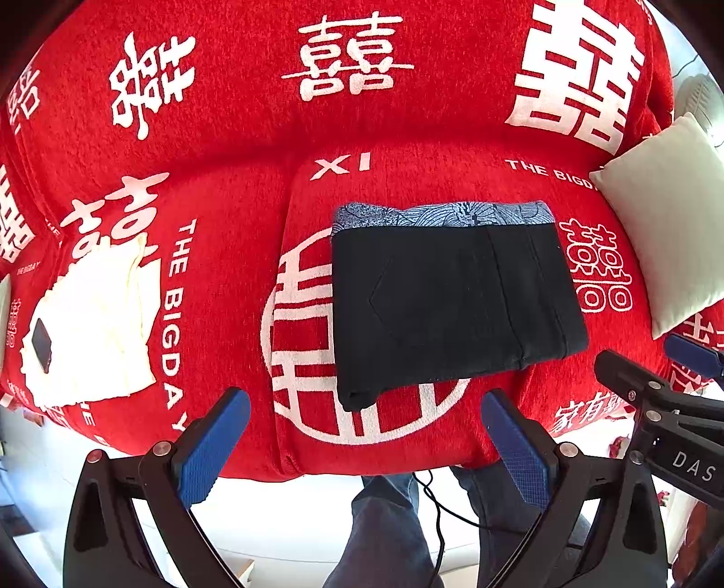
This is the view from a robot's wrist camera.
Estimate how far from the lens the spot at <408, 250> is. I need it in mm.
Looks like 278mm.
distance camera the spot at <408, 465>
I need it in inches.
It's about 12.6in away.
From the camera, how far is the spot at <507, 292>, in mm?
Roughly 264mm.
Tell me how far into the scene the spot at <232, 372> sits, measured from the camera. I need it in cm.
Somewhere near 32.5cm.
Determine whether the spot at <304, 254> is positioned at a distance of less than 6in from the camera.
no
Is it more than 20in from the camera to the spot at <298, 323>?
no
